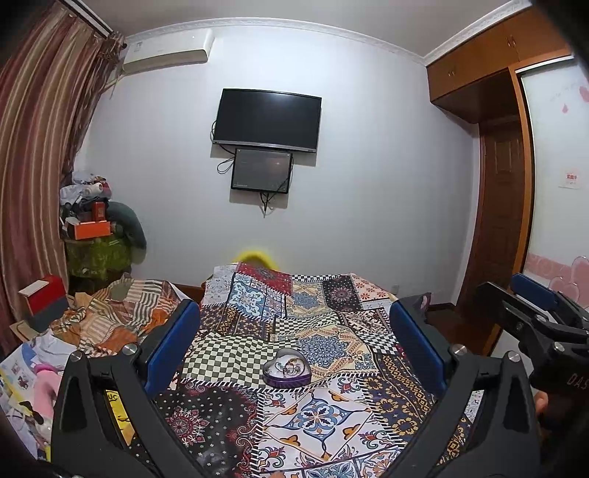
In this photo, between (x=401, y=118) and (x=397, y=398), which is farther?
(x=401, y=118)

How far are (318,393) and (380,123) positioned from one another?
181.2 cm

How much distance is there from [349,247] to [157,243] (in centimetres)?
148.7

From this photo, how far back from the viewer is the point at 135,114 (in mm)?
1307

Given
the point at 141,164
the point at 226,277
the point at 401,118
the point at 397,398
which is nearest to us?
the point at 397,398

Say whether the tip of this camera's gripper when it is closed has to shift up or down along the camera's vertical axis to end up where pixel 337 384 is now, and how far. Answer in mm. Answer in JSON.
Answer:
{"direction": "down", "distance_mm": 245}

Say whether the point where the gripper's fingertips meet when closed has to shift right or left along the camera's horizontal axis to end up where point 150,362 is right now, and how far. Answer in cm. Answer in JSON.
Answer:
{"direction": "left", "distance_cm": 5.7}

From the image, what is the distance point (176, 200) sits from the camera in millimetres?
1486

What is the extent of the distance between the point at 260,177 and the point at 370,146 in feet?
2.838

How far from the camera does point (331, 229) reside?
65.38 inches

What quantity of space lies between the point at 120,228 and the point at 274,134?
127.0 cm

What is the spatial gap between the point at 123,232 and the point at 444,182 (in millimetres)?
2680

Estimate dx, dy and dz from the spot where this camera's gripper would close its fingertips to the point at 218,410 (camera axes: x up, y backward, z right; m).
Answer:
(-0.268, -0.160, -0.133)

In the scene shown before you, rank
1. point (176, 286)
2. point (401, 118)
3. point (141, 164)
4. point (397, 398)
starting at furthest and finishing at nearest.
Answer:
point (401, 118), point (141, 164), point (176, 286), point (397, 398)

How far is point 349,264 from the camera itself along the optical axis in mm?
1731

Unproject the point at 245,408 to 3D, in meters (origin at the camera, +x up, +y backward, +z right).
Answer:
(-0.300, -0.305, -0.086)

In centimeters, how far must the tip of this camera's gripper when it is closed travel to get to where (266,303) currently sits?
66.6

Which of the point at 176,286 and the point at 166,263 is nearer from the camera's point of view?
the point at 176,286

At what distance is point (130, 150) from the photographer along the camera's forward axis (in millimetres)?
1358

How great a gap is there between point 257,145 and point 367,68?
1.178 meters

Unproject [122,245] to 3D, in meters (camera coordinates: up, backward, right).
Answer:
(-0.063, -1.318, -1.274)

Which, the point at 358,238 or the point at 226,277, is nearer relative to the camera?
the point at 226,277

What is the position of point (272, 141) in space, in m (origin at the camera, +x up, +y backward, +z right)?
(0.647, -1.433, -0.155)

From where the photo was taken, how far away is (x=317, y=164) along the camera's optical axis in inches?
61.51

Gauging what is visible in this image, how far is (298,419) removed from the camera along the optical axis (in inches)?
10.91

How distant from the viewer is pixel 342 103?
58.80 inches

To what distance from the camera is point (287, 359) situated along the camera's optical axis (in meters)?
0.448
